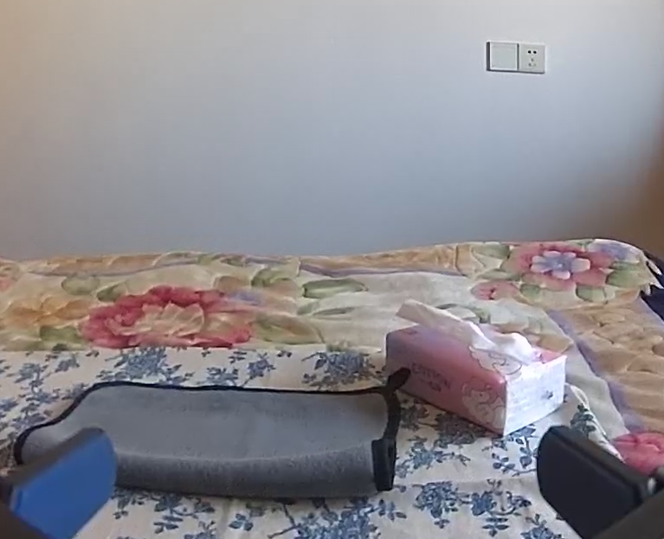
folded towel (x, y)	(240, 438)
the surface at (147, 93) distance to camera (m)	1.81
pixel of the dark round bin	not in view
